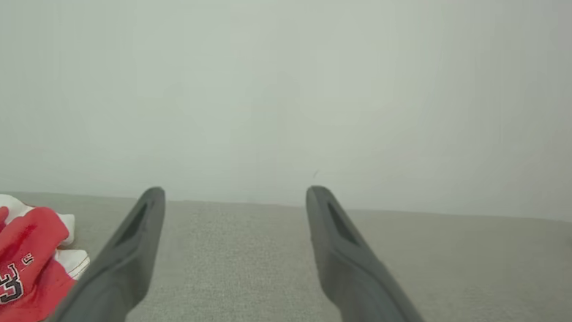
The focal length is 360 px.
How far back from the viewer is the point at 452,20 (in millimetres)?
641

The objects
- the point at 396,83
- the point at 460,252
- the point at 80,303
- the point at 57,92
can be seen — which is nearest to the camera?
the point at 80,303

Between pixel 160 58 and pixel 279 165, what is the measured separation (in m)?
0.268

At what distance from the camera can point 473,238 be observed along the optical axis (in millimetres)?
493

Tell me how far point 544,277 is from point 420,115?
33.5 centimetres

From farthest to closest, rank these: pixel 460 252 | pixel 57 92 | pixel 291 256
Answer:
pixel 57 92
pixel 460 252
pixel 291 256

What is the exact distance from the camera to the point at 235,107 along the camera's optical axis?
0.595m

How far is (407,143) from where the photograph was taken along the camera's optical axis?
0.689 meters

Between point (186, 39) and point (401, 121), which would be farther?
point (401, 121)

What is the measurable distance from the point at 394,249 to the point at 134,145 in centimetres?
42.9

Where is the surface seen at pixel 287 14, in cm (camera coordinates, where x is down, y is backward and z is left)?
(-22.8, -57.4, -0.1)

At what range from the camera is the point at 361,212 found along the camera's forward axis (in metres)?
0.533

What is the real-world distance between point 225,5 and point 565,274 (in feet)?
1.860

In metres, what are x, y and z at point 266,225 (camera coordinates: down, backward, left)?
(0.079, -0.426, 0.023)

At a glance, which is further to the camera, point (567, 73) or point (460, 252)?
point (567, 73)

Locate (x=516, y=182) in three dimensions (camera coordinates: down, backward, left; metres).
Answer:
(0.046, -0.771, -0.458)

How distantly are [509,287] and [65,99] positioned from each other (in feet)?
2.107

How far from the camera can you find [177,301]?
0.272 meters

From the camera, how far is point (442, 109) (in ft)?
2.246

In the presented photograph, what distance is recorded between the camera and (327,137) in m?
0.650

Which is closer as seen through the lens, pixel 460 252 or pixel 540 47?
pixel 460 252

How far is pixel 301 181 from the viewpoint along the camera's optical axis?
2.176ft

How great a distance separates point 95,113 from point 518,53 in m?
0.735
